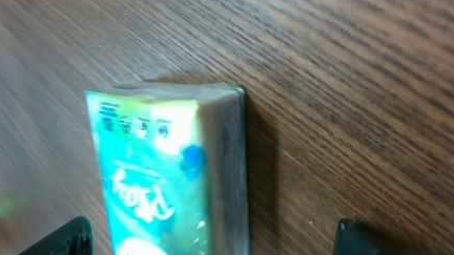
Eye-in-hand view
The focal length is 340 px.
hand move to the teal packet at column 166, row 126 = 13 mm left, 26 mm up and 14 mm forward
